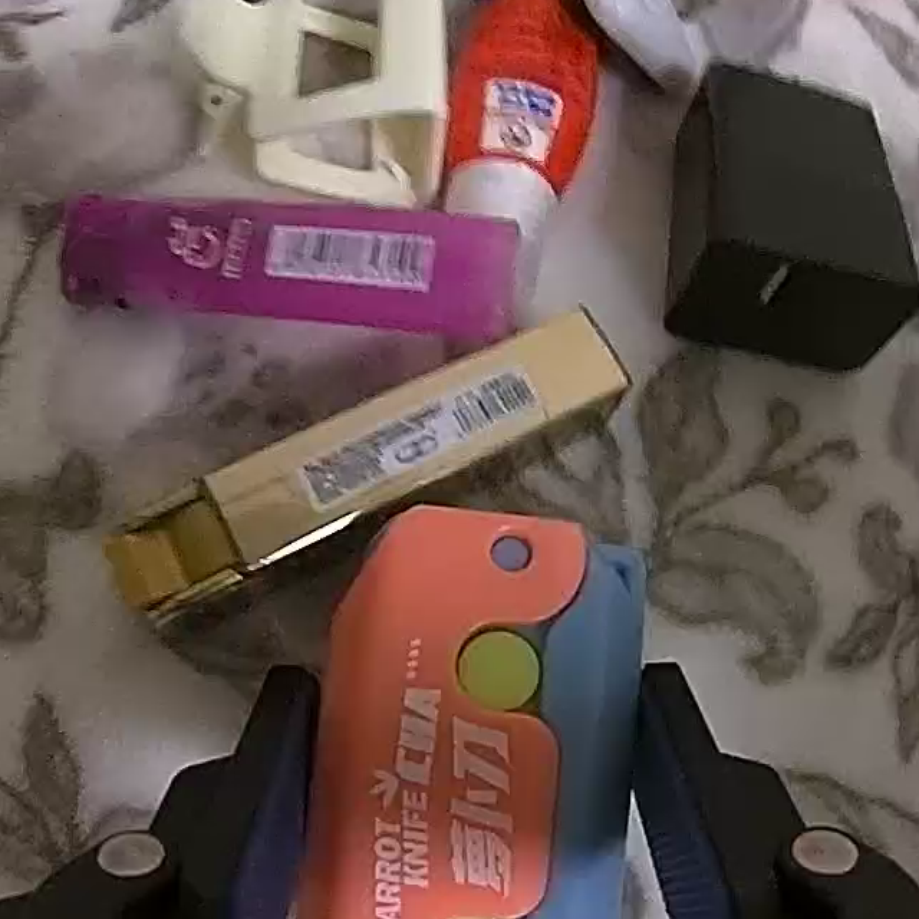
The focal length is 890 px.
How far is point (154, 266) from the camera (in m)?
0.137
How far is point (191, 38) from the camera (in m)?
0.135
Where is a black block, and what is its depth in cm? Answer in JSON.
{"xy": [793, 257], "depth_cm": 13.6}
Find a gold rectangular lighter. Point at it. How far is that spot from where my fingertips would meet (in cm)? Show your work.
Where the fingertips would meet: pixel (464, 695), depth ~ 13.1 cm
Gold rectangular lighter: pixel (385, 453), depth ~ 12.4 cm
Forward = object depth - fingertip depth = 12.4 - 13.1 = -0.7 cm
Right of the fingertips ~ -1.1 cm
Down from the fingertips ~ -3.6 cm
Straight-line distance = sqrt(forward**2 + right**2 + down**2) = sqrt((-0.7)**2 + (-1.1)**2 + (-3.6)**2) = 3.8 cm
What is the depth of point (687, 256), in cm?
14.7
